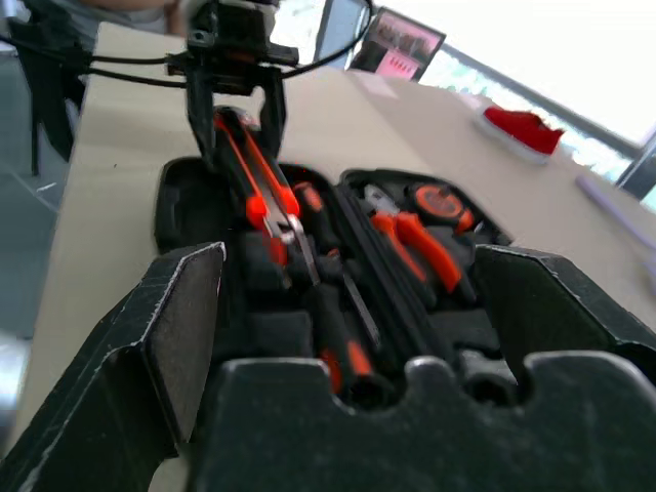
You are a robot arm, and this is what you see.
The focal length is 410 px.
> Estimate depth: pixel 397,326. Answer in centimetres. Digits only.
24.4
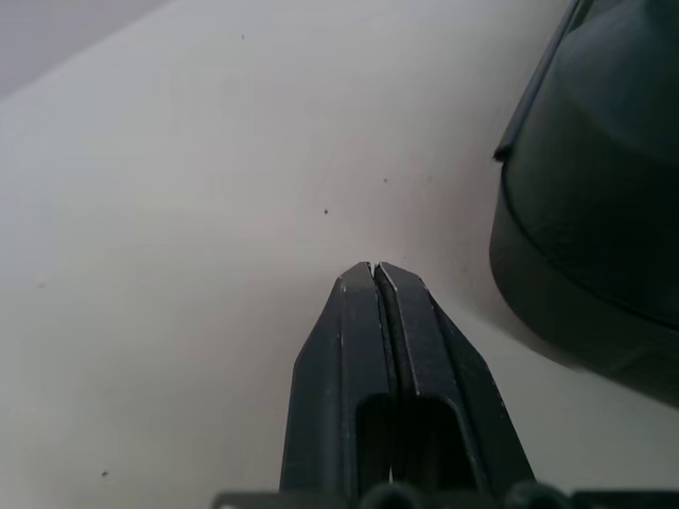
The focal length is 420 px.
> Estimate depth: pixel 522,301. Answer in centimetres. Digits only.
9.9
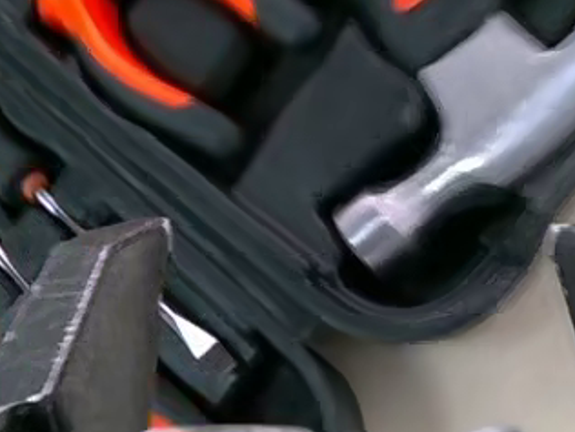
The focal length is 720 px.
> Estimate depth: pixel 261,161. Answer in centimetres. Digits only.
18.5
